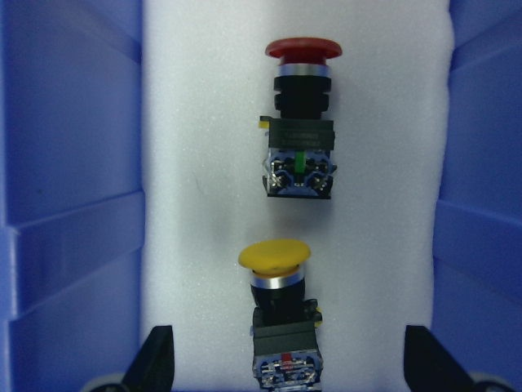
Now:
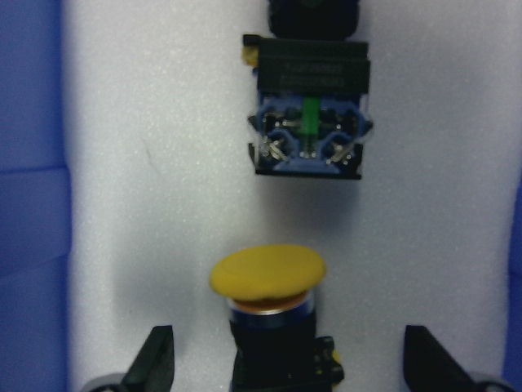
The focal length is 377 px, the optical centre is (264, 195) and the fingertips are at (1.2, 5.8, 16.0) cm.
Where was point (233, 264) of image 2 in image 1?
[252, 250]
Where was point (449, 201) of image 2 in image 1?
[392, 210]
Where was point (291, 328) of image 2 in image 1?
[289, 289]
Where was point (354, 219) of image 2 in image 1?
[330, 222]
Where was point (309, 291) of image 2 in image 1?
[300, 266]
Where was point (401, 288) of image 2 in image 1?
[362, 267]
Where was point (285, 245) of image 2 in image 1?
[285, 239]
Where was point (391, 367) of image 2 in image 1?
[357, 320]
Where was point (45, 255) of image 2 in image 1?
[127, 249]
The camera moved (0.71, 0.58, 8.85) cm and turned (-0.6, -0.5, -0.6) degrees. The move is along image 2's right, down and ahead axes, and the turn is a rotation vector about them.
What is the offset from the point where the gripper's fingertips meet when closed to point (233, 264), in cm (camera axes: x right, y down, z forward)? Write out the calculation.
Match in image 1: (252, 250)
Lens distortion: small
Corrected for the turn = (252, 250) rotated by (0.6, 0.5, 0.6) degrees = (255, 246)
Shift in x = 255 − 233 = 22 px
Pixels from centre = 255 − 264 = -9 px
Depth = (focal length × move right − pixels from centre × move ahead) / shift = (377 × 0.71 − (-9) × 8.85) / 22 = (267.67 − (-79.65)) / 22 = 347.32 / 22 = 15.8 cm
Right of the camera = (x − centre x) × depth / focal length = (233 − 264) × 15.8 / 377 = -1.3 cm
Down from the camera = (y − centre y) × depth / focal length = (264 − 195) × 15.8 / 377 = 2.9 cm
From the fingertips = (right, down, depth) − fingertips = (-1.3, 2.9, 15.8) − (1.2, 5.8, 16.0) = (-2.5, -2.9, -0.2) cm
Would closing now pinch that exact spot? no
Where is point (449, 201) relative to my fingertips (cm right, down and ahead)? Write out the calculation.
Match in image 1: (392, 210)
Lens distortion: small
Corrected for the turn = (392, 210) rotated by (0.6, 0.5, 0.6) degrees = (395, 207)
Shift in x = 395 − 449 = -54 px
Pixels from centre = 395 − 264 = 131 px
Depth = (focal length × move right − pixels from centre × move ahead) / shift = (377 × 0.71 − 131 × 8.85) / (-54) = (267.67 − 1159.35) / (-54) = -891.68 / (-54) = 16.5 cm
Right of the camera = (x − centre x) × depth / focal length = (449 − 264) × 16.5 / 377 = 8.1 cm
Down from the camera = (y − centre y) × depth / focal length = (201 − 195) × 16.5 / 377 = 0.3 cm
From the fingertips = (right, down, depth) − fingertips = (8.1, 0.3, 16.5) − (1.2, 5.8, 16.0) = (6.9, -5.5, 0.5) cm
Would closing now pinch that exact spot? no
